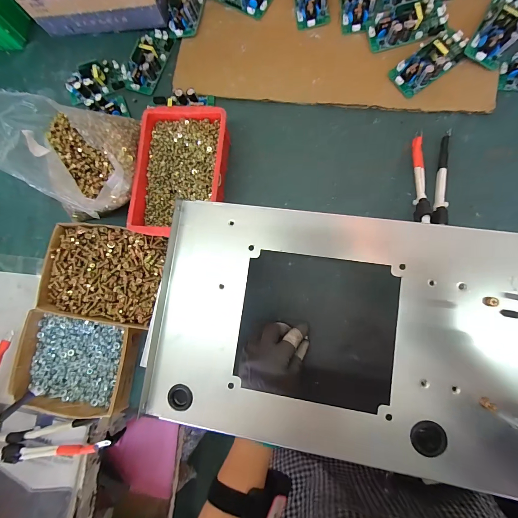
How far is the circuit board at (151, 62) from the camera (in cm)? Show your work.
Edges: (160, 29), (133, 91)
True size ≈ 11.8 cm
Size in the image = √((160 - 133)² + (91 - 29)²) = 68 px
Focal length ≈ 280 px
Distance = focal length × true size / size in the image = 280 × 11.8 / 68 = 48.6 cm
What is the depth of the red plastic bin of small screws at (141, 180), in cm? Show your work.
Edges: (166, 106), (166, 237)
True size ≈ 20.7 cm
Size in the image = 237 - 106 = 131 px
Distance = focal length × true size / size in the image = 280 × 20.7 / 131 = 44.2 cm
